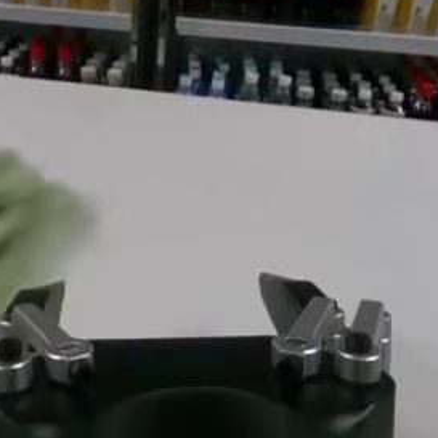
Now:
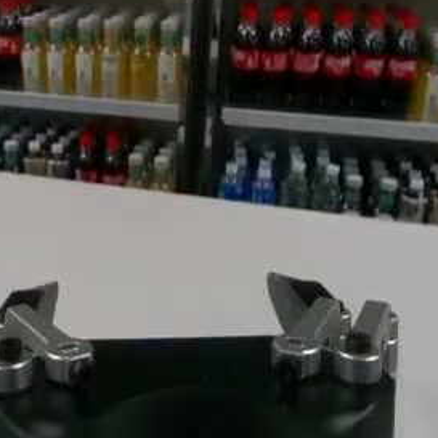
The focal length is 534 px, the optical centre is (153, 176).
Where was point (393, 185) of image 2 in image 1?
[343, 96]
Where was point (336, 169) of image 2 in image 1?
[288, 80]
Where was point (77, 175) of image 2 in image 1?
hidden
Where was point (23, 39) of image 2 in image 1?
out of view
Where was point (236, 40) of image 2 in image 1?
out of view
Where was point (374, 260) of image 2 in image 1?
[318, 149]
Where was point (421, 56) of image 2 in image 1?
out of view
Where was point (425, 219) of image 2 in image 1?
hidden
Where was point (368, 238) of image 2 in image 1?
[313, 129]
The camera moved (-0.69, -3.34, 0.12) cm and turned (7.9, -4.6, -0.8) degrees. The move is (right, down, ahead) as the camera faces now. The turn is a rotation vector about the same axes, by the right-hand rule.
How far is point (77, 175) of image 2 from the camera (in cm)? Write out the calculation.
Same point in image 1: hidden, so can't triangulate
Estimated depth ≈ 144.3 cm
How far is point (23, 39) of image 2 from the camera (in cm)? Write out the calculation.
Same point in image 1: out of view, so can't triangulate
Estimated depth ≈ 138.5 cm
